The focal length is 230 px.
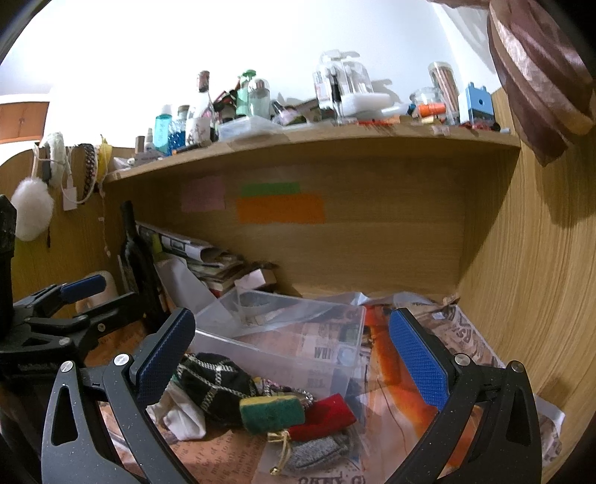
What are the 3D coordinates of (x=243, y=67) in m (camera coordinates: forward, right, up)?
(0.452, -0.126, 0.465)

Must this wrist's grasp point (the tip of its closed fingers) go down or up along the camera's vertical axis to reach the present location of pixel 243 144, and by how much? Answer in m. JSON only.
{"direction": "up", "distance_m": 0.167}

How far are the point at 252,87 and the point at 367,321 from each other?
52.2 cm

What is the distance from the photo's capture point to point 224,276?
1.560 feet

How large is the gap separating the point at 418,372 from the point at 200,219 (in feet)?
1.949

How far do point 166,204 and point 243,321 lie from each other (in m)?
0.409

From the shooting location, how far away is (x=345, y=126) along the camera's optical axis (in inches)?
9.13

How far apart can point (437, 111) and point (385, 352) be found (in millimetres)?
383

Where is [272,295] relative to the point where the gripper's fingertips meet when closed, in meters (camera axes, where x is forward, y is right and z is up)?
(0.298, -0.038, -0.055)

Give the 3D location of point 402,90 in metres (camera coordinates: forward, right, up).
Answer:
(0.375, 0.243, 0.344)

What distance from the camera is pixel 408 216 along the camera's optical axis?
1.408 feet

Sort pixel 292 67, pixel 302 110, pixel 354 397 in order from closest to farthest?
pixel 302 110 < pixel 354 397 < pixel 292 67

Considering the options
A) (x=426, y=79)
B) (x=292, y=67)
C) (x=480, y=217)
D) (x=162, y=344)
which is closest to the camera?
(x=162, y=344)

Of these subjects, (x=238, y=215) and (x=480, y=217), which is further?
(x=238, y=215)

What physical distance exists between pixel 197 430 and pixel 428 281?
0.504 m

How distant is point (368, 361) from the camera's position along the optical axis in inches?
12.88

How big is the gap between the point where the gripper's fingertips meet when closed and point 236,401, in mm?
171

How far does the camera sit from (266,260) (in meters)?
0.547

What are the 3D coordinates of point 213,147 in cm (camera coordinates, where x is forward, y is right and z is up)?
(28.2, -10.9, 13.7)

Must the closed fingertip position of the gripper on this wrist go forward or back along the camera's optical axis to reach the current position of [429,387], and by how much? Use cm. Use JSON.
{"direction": "back", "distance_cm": 6.8}

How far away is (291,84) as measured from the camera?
43.7 cm

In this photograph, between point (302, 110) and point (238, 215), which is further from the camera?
point (238, 215)

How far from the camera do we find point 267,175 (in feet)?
1.623

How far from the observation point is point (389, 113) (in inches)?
9.94

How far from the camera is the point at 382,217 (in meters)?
0.447

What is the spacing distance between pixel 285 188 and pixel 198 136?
225mm

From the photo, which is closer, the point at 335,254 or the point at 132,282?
the point at 132,282
